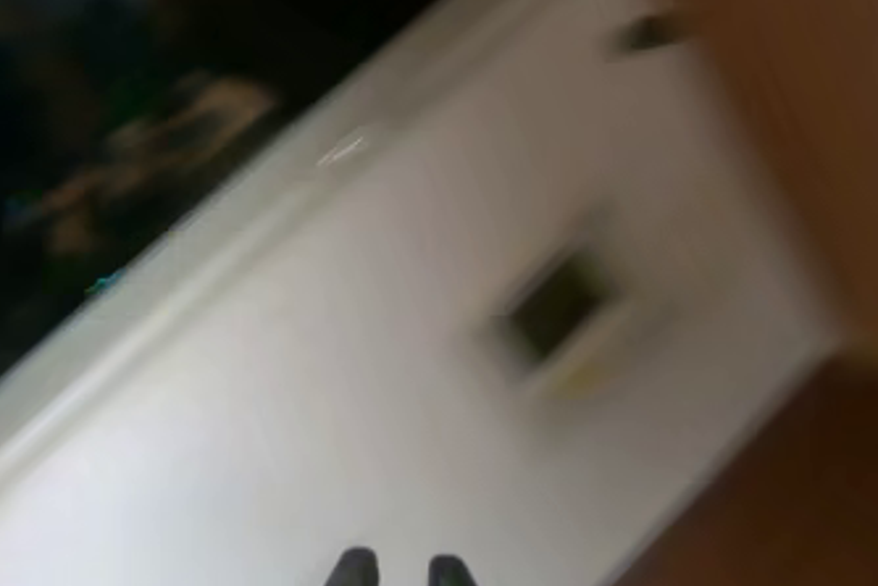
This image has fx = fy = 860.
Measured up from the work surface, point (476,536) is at 4.9 inches.
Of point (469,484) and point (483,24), point (483,24) is higher.
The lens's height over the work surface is 20.7 inches.
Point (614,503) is 2.1 inches above the work surface.
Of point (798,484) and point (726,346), point (798,484) is lower.
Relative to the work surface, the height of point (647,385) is 4.4 inches.
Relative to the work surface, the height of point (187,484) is 11.7 inches.
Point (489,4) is 15.3 inches above the work surface.
